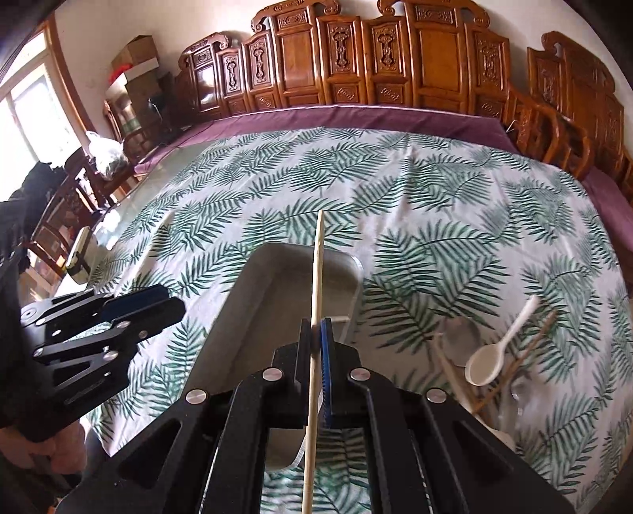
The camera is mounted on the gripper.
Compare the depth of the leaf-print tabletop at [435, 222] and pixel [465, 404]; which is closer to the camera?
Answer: Pixel [465, 404].
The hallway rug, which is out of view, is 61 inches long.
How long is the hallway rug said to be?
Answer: 61 inches
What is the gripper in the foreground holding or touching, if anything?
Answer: It is holding a thin, light-coloured wooden stick upright between its jaws.
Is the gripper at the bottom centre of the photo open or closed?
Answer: It is nearly closed, with only a thin gap between its jaws.
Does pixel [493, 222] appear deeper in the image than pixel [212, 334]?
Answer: Yep.
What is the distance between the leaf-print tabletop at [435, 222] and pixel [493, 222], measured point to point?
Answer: 9.8 centimeters.
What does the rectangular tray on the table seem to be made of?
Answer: Grey metal
